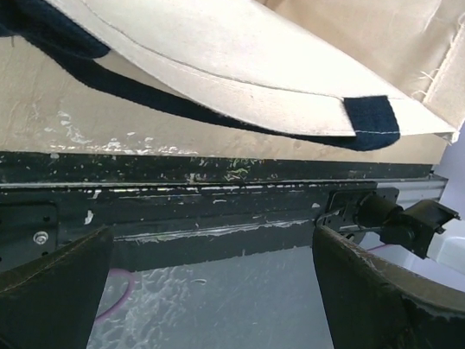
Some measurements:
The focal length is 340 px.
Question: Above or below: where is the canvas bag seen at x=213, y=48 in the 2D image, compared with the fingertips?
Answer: Above

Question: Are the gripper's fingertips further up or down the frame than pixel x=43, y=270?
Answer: Up

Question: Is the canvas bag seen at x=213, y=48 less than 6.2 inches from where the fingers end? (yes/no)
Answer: Yes

